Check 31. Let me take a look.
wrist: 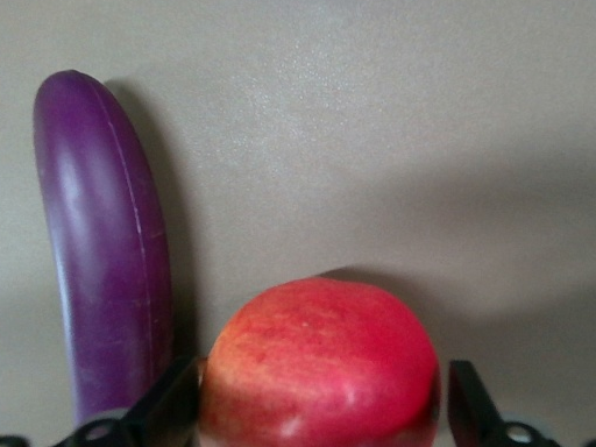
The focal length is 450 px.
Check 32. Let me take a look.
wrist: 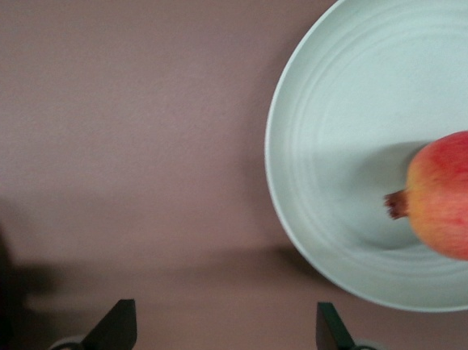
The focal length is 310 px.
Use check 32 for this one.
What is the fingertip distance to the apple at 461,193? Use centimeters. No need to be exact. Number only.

14

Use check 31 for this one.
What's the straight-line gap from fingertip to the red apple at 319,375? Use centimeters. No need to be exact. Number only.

4

